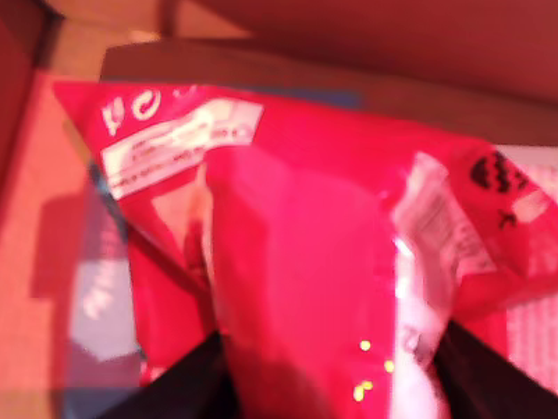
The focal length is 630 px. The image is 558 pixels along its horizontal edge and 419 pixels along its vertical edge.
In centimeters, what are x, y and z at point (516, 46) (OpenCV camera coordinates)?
(4.5, -3.1, 11.6)

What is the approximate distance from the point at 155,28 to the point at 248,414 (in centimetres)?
9.1

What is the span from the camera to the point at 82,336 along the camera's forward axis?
142 mm

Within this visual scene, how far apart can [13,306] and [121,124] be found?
0.178 feet

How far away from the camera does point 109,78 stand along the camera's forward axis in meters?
0.15

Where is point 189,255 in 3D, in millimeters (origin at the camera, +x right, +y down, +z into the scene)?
(-16, 8, 113)

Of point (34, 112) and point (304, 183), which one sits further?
point (34, 112)

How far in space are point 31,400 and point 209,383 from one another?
60 mm

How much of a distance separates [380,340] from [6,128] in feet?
0.32

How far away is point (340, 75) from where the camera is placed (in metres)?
0.15

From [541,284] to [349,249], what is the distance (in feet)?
0.15

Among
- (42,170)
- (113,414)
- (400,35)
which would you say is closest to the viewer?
(113,414)

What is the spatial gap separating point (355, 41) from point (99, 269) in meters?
0.07

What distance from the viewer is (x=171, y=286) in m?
0.13

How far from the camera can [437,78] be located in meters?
0.14

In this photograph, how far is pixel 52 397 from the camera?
0.14 m

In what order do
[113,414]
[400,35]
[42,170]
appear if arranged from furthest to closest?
[42,170]
[400,35]
[113,414]

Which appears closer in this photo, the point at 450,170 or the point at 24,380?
the point at 450,170

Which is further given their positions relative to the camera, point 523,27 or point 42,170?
point 42,170

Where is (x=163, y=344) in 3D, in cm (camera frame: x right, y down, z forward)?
(-2.3, 2.7, 12.7)

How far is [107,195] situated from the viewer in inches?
5.70

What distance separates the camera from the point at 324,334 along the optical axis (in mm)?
90

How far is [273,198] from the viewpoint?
0.10 m
